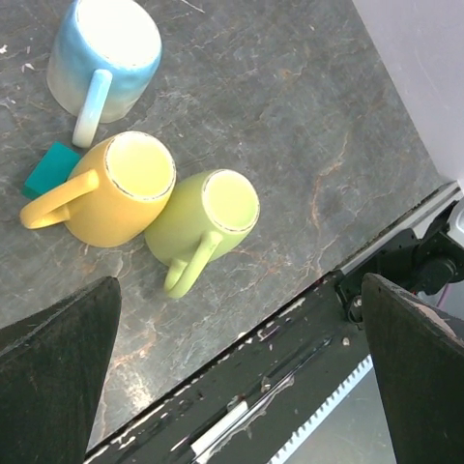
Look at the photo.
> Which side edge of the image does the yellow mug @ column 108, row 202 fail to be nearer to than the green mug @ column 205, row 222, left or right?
Right.
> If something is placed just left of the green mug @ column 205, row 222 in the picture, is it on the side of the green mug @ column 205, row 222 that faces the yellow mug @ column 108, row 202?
Yes.
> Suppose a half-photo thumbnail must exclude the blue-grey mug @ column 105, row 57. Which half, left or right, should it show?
Right.
